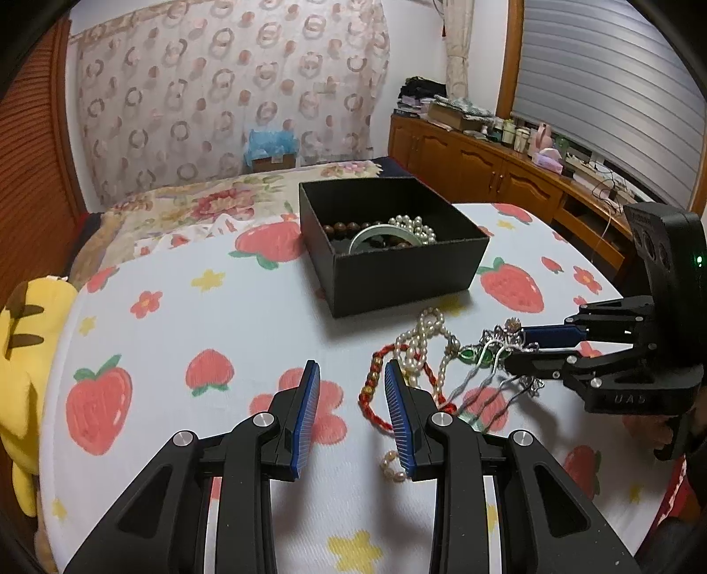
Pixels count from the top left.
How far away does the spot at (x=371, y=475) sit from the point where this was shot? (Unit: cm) 12.3 cm.
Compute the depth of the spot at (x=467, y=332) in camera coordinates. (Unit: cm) 19.8 cm.
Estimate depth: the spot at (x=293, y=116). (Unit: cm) 161.2 cm.
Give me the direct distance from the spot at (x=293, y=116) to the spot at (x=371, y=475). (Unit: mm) 2110 mm.
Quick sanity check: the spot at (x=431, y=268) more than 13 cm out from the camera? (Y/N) Y.
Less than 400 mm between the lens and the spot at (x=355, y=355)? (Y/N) Y.
